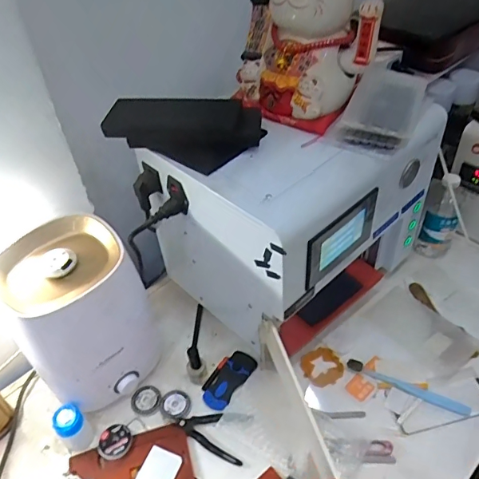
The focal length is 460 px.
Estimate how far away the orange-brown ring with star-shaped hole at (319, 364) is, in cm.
75.0
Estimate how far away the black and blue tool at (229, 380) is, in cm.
73.9
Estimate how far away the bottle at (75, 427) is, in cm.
66.6
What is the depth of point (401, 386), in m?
0.701
